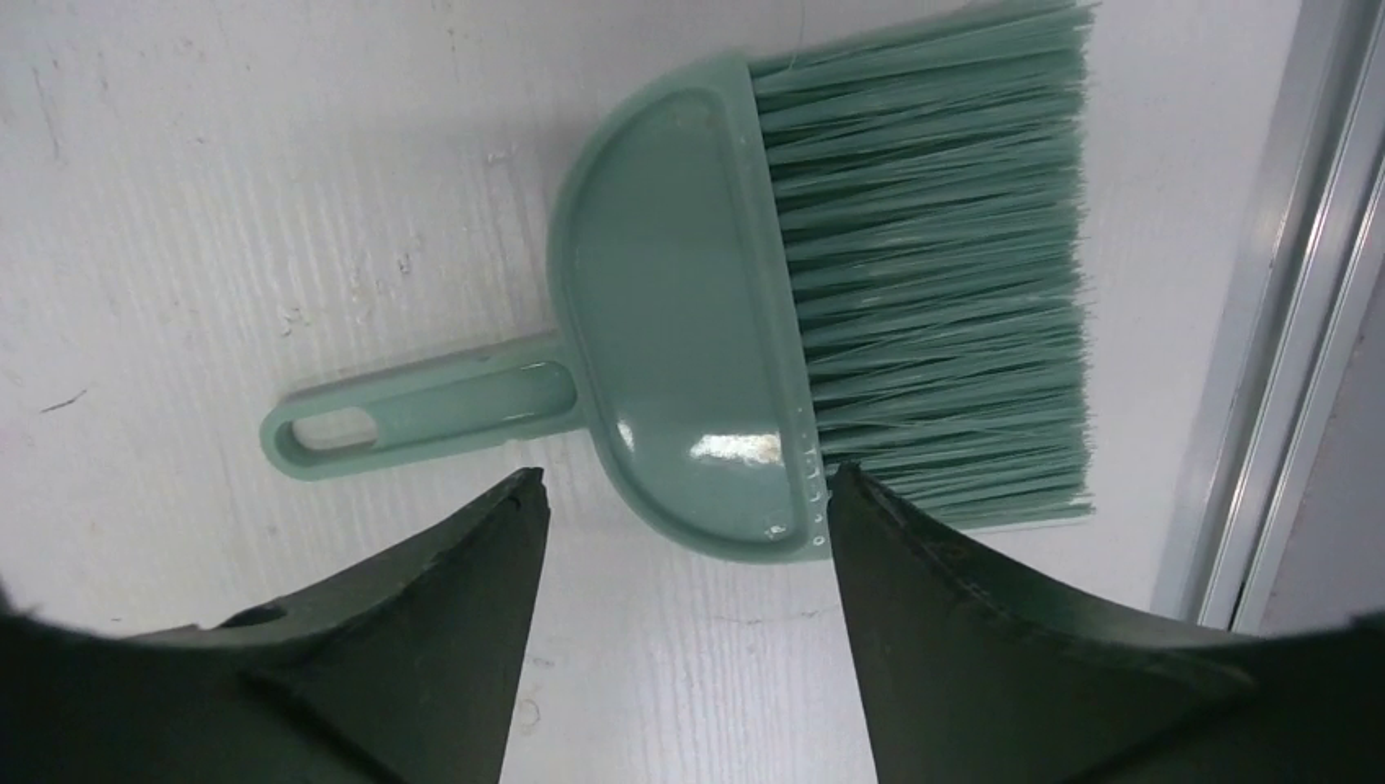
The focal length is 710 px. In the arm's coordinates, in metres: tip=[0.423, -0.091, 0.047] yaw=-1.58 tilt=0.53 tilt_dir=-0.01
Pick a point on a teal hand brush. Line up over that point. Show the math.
Teal hand brush: pixel (703, 376)
Where the gripper would land: (688, 432)
Gap right in the picture ≈ 0.004 m
Gap up in the picture ≈ 0.014 m
Picture right, in the arm's axes = (cos(yaw), sin(yaw)) = (cos(-1.58), sin(-1.58)) = (-0.009, -1.000)
Picture up, in the arm's axes = (-sin(yaw), cos(yaw)) = (1.000, -0.009)
Move = gap right × picture right + gap up × picture up = 0.004 × (-0.009, -1.000) + 0.014 × (1.000, -0.009) = (0.014, -0.004) m
New position = tip + move = (0.423, -0.091) + (0.014, -0.004) = (0.437, -0.095) m
Distance to move = √(0.014² + (-0.004)²) = 0.015 m
Lined up already (within 0.02 m)? 0.015 < 0.02, so yes
